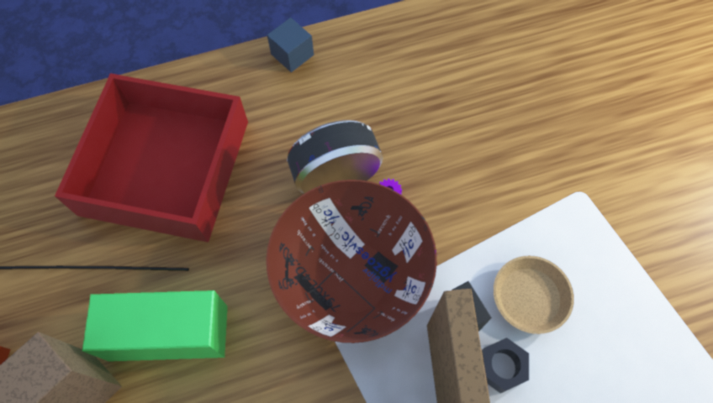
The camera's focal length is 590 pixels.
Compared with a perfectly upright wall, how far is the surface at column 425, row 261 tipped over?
Approx. 25 degrees
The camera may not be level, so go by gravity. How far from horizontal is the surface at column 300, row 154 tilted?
Approx. 47 degrees
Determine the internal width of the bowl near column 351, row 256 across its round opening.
Approx. 13.9 cm
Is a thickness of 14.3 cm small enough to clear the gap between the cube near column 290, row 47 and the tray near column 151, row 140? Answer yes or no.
No
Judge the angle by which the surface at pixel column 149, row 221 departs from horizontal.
Approx. 90 degrees
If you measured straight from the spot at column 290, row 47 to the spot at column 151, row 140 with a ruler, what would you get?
Approx. 17.2 cm
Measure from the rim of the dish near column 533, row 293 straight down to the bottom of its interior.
Approx. 1.1 cm
